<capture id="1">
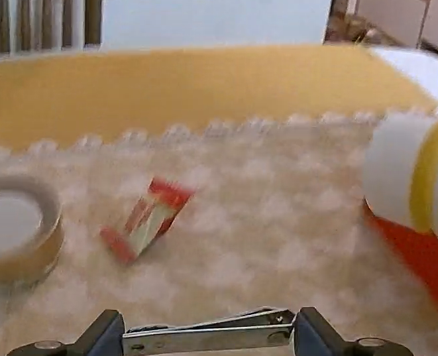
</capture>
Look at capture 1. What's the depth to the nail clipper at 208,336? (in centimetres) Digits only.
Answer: 15
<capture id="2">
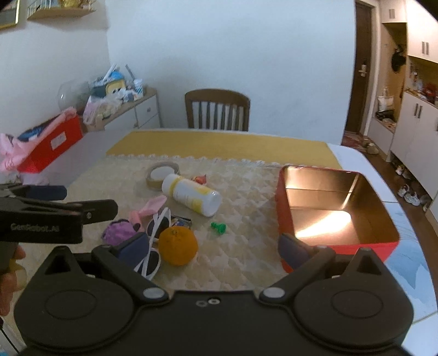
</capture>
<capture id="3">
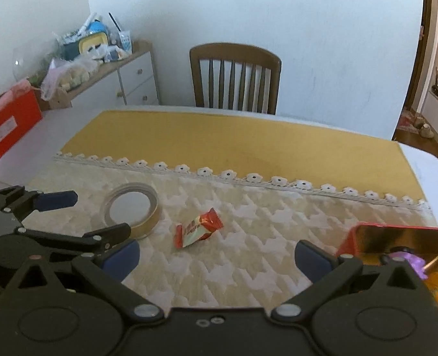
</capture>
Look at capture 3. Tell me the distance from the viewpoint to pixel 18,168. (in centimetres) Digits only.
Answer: 39
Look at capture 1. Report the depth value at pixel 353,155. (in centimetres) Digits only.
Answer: 39
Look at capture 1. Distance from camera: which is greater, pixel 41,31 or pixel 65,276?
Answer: pixel 41,31
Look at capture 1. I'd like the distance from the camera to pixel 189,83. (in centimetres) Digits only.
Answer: 46
